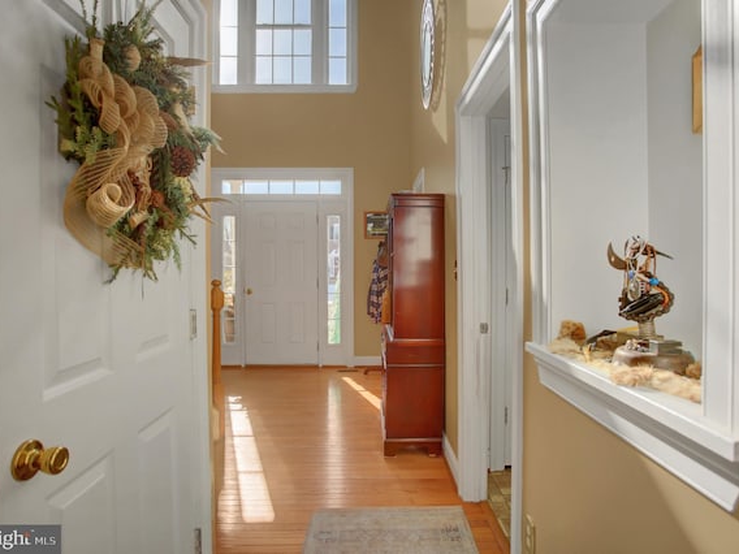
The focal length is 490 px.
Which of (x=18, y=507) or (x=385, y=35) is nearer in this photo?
(x=18, y=507)

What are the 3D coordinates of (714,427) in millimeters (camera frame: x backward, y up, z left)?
(-713, -223, -513)

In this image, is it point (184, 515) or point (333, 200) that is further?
point (333, 200)

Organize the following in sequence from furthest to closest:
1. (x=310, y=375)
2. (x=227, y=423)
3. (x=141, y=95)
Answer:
(x=310, y=375), (x=227, y=423), (x=141, y=95)

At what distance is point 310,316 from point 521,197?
15.0 feet

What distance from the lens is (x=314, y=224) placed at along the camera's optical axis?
233 inches

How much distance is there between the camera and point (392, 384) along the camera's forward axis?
3.15 metres

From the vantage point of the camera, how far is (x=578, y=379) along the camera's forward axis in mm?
1149

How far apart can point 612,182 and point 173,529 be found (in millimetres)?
1679

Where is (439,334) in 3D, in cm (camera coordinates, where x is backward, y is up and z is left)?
(-316, -37, -45)

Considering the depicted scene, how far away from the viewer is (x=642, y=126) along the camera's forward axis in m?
1.35

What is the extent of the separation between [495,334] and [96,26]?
2.33 metres

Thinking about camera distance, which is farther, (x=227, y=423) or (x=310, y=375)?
(x=310, y=375)

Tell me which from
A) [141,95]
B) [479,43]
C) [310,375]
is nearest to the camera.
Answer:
[141,95]

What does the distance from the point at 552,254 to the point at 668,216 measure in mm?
311

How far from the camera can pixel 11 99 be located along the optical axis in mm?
906

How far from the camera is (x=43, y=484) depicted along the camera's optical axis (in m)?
0.99

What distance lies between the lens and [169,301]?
1545mm

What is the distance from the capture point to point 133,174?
1168 mm

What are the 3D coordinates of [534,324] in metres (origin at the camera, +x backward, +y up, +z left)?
(-1.45, -0.14, -0.49)

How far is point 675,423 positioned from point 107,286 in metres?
1.23

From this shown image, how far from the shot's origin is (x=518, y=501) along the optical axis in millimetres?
1665

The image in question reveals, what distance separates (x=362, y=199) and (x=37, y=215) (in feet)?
16.5
